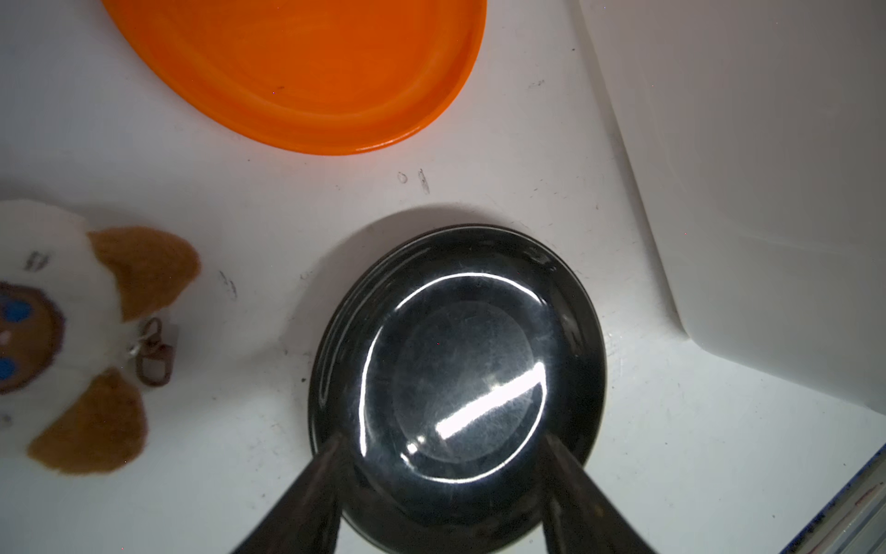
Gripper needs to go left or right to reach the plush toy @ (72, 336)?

I'm going with left.

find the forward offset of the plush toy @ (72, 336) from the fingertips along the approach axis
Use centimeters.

Something like 1.7 centimetres.

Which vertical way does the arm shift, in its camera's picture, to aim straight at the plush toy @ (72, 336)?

Looks like up.

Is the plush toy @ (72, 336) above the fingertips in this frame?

Yes.

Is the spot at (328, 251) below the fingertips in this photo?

No.

